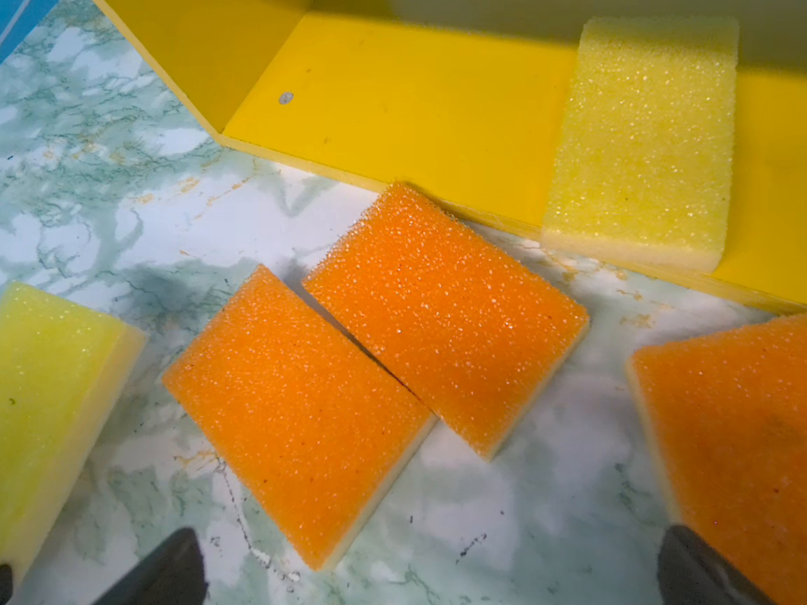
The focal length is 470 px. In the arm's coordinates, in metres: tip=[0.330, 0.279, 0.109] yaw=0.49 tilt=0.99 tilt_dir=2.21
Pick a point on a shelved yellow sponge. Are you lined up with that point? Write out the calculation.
Shelved yellow sponge: at (641, 180)
Where the gripper would land, going straight down: (472, 563)
Offset right in the picture: about 0.081 m
Offset up in the picture: about 0.130 m
Picture right, in the arm's axes = (cos(yaw), sin(yaw)) = (cos(0.49), sin(0.49)) = (0.882, 0.471)
Picture up, in the arm's axes = (-sin(yaw), cos(yaw)) = (-0.471, 0.882)
Move = offset right * picture right + offset up * picture up = 0.081 * (0.882, 0.471) + 0.130 * (-0.471, 0.882) = (0.010, 0.153) m
New position = tip + move = (0.330, 0.279) + (0.010, 0.153) = (0.340, 0.432) m
Distance to move = sqrt(0.010^2 + 0.153^2) = 0.153 m
Lined up (within 0.02 m)? 0.153 >= 0.02, so no
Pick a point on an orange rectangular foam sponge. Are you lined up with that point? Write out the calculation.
Orange rectangular foam sponge: at (791, 478)
Where the gripper would land, going straight down: (472, 563)
Offset right in the picture: about 0.105 m
Offset up in the picture: about 0.023 m
Picture right, in the arm's axes = (cos(yaw), sin(yaw)) = (cos(0.49), sin(0.49)) = (0.882, 0.471)
Picture up, in the arm's axes = (-sin(yaw), cos(yaw)) = (-0.471, 0.882)
Move = offset right * picture right + offset up * picture up = 0.105 * (0.882, 0.471) + 0.023 * (-0.471, 0.882) = (0.082, 0.070) m
New position = tip + move = (0.330, 0.279) + (0.082, 0.070) = (0.412, 0.349) m
Distance to move = sqrt(0.082^2 + 0.070^2) = 0.108 m
Lined up (within 0.02 m)? 0.108 >= 0.02, so no
